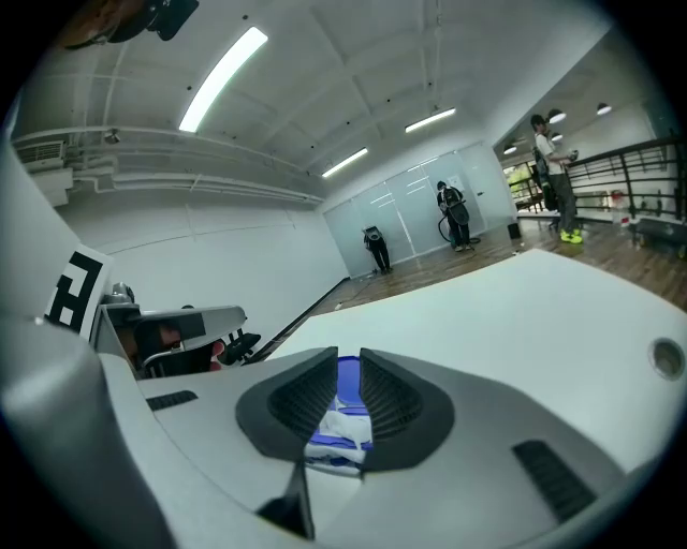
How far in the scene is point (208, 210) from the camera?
82.97 inches

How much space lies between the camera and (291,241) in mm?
3616

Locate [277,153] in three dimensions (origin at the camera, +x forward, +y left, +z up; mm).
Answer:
(3087, 1542, 2706)

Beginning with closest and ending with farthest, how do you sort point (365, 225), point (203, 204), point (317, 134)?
point (203, 204), point (317, 134), point (365, 225)

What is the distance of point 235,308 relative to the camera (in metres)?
0.147

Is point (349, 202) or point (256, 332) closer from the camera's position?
point (256, 332)

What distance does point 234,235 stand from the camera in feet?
8.071

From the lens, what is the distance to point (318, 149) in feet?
11.218

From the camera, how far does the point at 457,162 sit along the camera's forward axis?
10.331 feet

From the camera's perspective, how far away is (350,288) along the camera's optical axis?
393.6cm

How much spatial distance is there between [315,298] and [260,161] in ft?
10.730

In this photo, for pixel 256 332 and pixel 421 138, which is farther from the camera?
pixel 421 138

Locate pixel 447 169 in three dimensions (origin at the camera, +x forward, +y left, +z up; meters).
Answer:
(3.316, -2.596, 2.582)

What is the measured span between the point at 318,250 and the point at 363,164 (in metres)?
2.763

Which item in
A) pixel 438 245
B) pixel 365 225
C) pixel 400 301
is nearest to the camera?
pixel 400 301

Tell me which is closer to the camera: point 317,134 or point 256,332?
point 256,332

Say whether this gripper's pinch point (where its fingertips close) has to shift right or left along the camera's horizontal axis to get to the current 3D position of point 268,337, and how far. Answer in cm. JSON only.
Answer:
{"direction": "left", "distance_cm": 122.7}

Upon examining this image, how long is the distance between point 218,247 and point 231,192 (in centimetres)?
94.2

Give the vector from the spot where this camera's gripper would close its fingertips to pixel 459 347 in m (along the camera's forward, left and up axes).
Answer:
(0.109, -0.194, -0.071)

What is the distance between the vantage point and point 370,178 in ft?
13.539

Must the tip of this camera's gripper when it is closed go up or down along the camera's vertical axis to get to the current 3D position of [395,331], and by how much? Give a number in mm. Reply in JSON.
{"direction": "down", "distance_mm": 85}

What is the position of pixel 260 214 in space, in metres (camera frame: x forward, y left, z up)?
(3.088, 1.774, 1.191)

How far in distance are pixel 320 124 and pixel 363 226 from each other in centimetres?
280.1

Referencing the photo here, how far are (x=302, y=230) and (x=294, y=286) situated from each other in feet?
5.298

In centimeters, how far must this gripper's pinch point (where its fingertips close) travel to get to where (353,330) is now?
35.2

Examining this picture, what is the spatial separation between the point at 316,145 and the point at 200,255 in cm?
350.2

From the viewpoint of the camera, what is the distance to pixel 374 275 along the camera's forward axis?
4272mm
